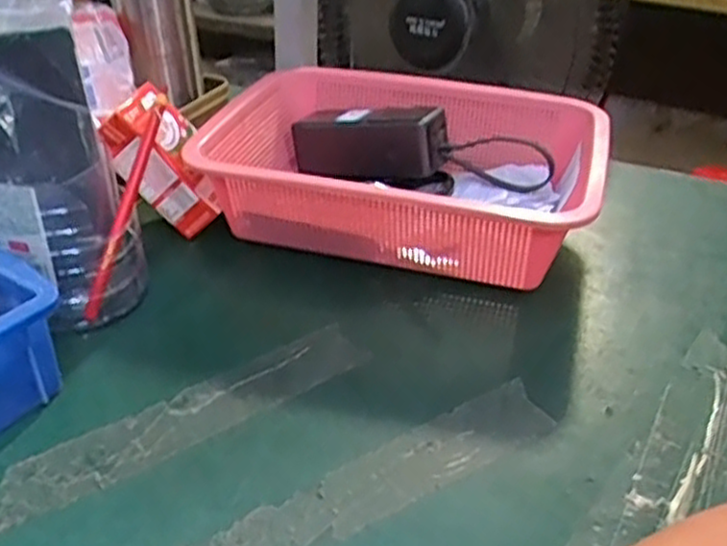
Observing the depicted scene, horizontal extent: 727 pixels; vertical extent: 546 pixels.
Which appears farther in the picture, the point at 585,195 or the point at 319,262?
the point at 319,262

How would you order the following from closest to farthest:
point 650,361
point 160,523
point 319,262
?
1. point 160,523
2. point 650,361
3. point 319,262

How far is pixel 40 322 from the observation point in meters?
0.425

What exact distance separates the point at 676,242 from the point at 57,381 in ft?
1.538

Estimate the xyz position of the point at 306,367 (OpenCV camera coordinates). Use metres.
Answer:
(-0.036, 0.059, 0.475)

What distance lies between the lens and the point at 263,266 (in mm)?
573

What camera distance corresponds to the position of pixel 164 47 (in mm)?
667

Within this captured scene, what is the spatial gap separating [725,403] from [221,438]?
0.987 ft

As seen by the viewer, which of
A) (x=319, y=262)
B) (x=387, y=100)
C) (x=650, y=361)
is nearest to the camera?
(x=650, y=361)

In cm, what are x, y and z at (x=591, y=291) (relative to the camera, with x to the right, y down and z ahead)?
(16.5, 1.4, 54.9)

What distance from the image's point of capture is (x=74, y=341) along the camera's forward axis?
1.625ft

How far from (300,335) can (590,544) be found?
0.220m

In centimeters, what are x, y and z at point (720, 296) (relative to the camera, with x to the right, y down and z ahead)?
(25.6, 1.7, 54.3)

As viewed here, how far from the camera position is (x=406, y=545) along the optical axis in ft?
1.219

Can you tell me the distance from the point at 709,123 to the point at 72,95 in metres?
1.607

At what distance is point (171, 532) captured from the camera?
37.6 cm

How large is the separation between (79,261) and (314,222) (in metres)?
0.162

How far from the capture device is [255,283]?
556mm

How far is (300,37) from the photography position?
682 millimetres

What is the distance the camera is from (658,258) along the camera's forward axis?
23.07 inches

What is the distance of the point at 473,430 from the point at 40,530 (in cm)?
23.4

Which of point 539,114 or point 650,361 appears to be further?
point 539,114

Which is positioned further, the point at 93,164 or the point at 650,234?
the point at 650,234
